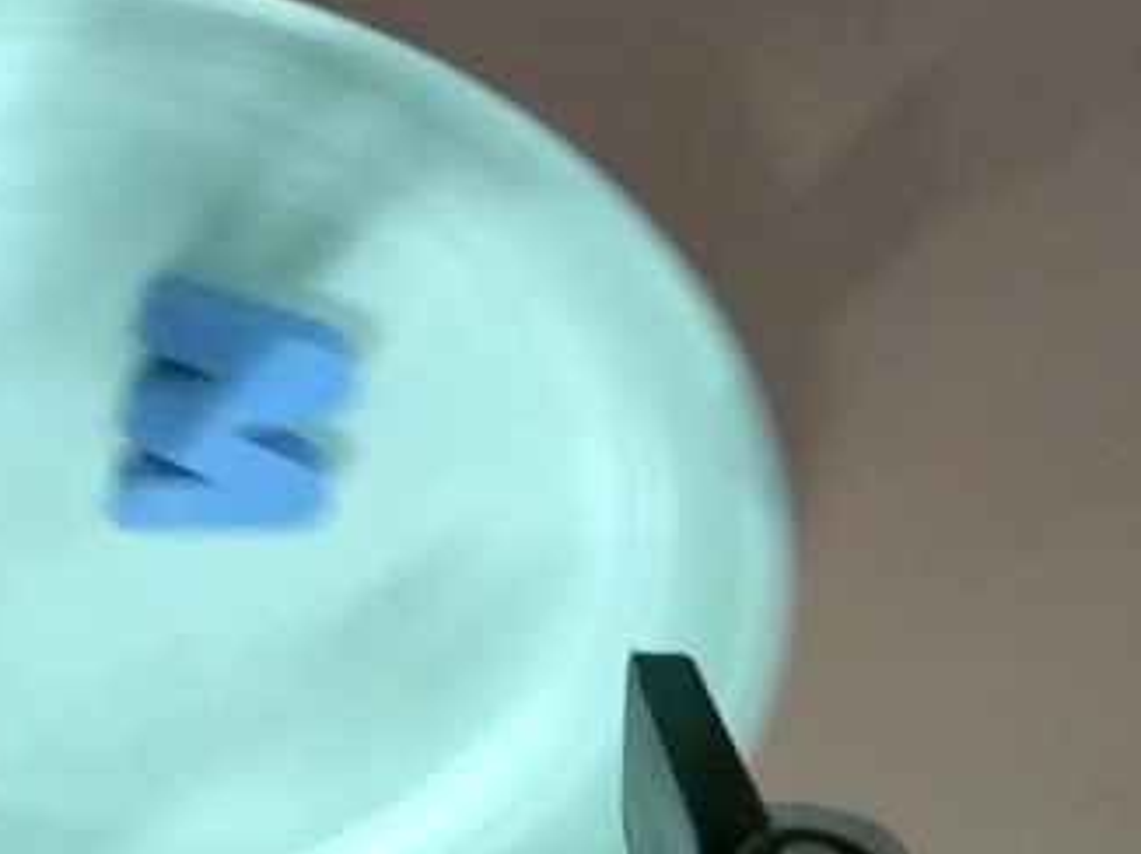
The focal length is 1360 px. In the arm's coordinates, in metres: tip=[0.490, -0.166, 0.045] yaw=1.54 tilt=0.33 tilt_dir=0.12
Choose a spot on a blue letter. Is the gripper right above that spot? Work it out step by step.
Blue letter: pixel (232, 407)
Where the gripper would land: (297, 538)
Offset right in the picture ≈ -0.008 m
Offset up in the picture ≈ 0.025 m
Picture right, in the arm's axes = (cos(yaw), sin(yaw)) = (cos(1.54), sin(1.54)) = (0.031, 1.000)
Picture up, in the arm's axes = (-sin(yaw), cos(yaw)) = (-1.000, 0.031)
Move = offset right * picture right + offset up * picture up = -0.008 * (0.031, 1.000) + 0.025 * (-1.000, 0.031) = (-0.025, -0.007) m
Target = tip + move = (0.490, -0.166) + (-0.025, -0.007) = (0.465, -0.173) m
Length of the move = sqrt((-0.025)^2 + (-0.007)^2) = 0.026 m
Lined up (within 0.02 m)? 0.026 >= 0.02, so no
